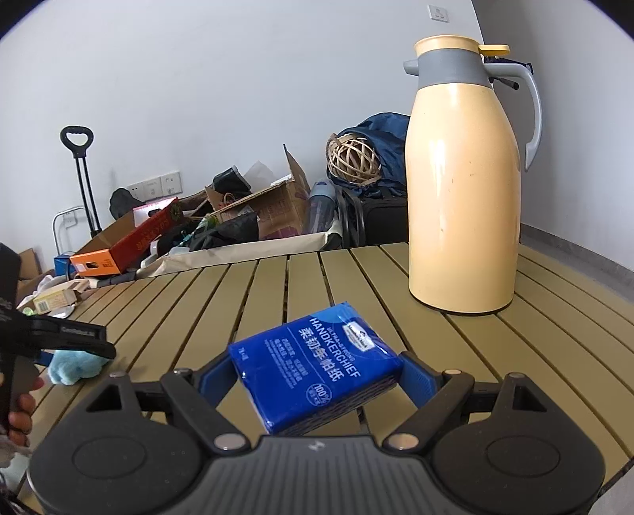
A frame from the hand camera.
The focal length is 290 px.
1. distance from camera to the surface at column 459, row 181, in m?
0.251 m or so.
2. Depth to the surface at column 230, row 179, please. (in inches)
Roughly 34.9 in from the viewpoint.
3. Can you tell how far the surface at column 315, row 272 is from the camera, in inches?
About 18.9 in from the camera.
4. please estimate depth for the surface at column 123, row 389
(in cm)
Around 7.3 cm.
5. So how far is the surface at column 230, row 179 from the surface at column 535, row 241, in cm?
The distance is about 234.9 cm.
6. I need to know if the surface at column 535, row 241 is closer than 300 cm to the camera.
Yes.
